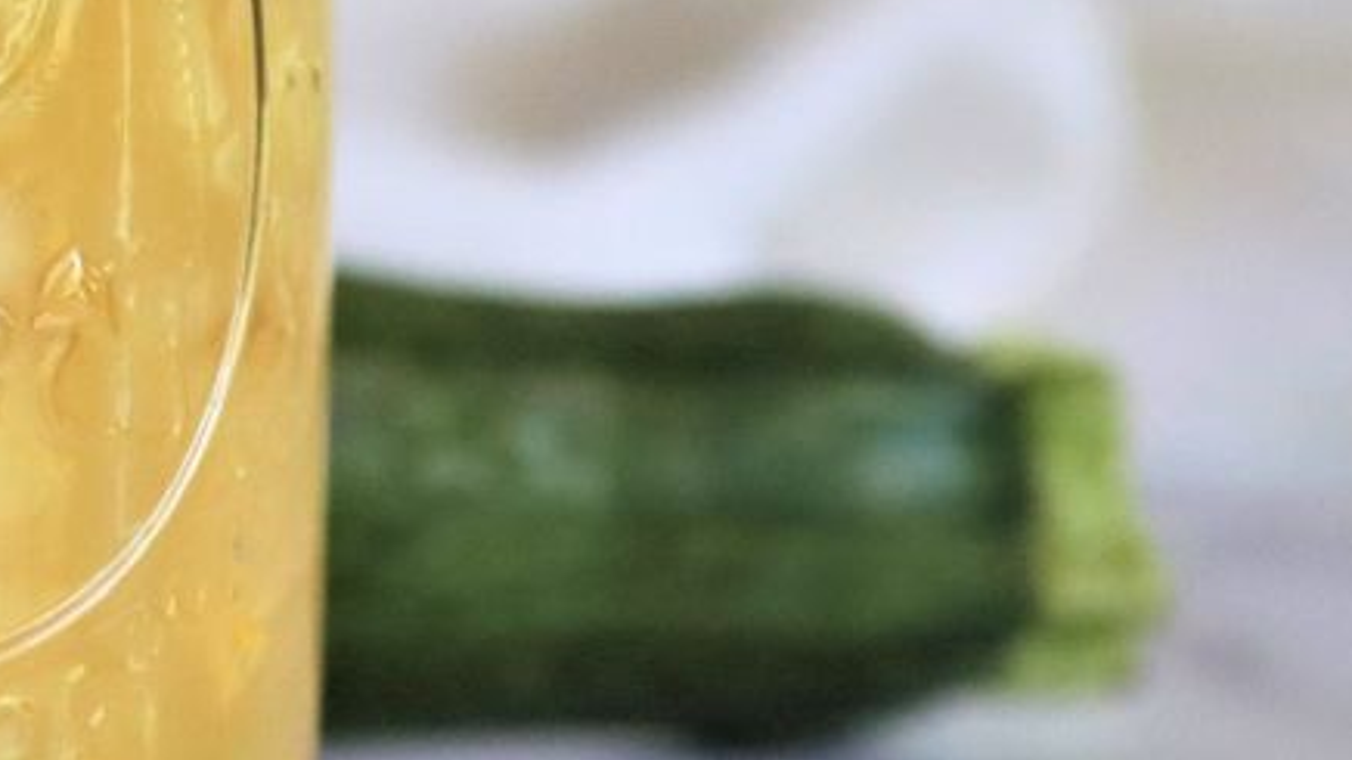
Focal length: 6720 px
(1) The green zucchini at [708, 519] is how far from the camera?
Solution: ~18.6 in
